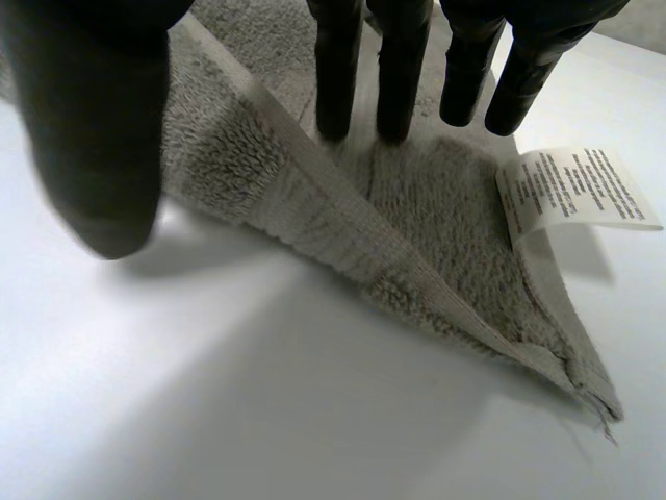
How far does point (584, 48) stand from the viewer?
0.43m

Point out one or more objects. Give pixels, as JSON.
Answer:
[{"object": "towel", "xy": [416, 208]}, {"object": "white label", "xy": [578, 188]}]

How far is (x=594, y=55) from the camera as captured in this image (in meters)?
0.41

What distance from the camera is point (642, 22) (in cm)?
48.2
